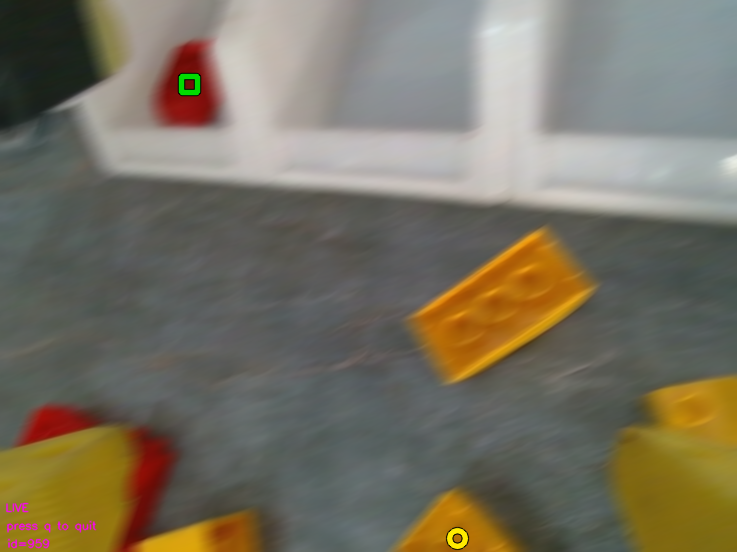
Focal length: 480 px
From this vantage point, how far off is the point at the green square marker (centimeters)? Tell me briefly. 29.4 cm from the camera.
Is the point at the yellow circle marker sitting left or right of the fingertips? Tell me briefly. Going by the photo, right.
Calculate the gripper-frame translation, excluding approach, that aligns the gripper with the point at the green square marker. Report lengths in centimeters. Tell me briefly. Translate 11.5 cm left and 4.8 cm up.
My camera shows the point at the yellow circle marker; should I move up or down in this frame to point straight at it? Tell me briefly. That's a move down.
